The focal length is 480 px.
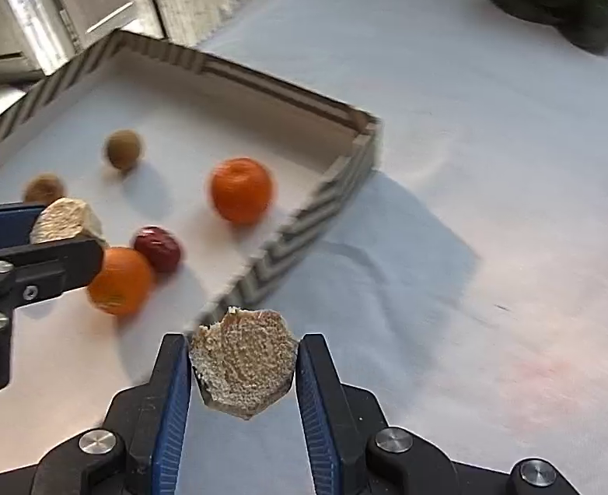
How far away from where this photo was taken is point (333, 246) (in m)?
0.242

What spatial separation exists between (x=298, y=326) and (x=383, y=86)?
0.179 metres

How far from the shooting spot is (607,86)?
0.986ft

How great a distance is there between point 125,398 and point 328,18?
35.6 cm

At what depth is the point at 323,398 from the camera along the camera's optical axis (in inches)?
3.71

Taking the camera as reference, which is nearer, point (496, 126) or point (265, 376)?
point (265, 376)

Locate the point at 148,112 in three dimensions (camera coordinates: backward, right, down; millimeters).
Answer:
(-309, -105, -93)

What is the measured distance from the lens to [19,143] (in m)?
0.298

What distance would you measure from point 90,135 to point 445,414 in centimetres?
27.8

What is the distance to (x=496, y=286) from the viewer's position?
223mm

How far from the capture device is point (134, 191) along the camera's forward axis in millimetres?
270

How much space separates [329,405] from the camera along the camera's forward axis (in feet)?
0.302

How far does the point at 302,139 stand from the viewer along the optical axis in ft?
0.910

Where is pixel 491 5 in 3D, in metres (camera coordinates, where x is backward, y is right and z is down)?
(-0.367, 0.175, -0.211)

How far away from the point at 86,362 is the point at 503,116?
0.285m

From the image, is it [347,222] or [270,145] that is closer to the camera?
[347,222]

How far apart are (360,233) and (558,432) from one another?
0.139m

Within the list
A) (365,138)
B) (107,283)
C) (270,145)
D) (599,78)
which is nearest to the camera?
(107,283)

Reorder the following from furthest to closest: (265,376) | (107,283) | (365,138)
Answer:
(365,138) → (107,283) → (265,376)

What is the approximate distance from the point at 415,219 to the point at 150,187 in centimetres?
15.2

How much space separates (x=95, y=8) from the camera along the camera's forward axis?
1.758 metres

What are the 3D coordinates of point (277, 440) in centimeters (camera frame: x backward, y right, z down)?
(-19.0, -0.9, 8.1)

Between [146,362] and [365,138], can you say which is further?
[365,138]
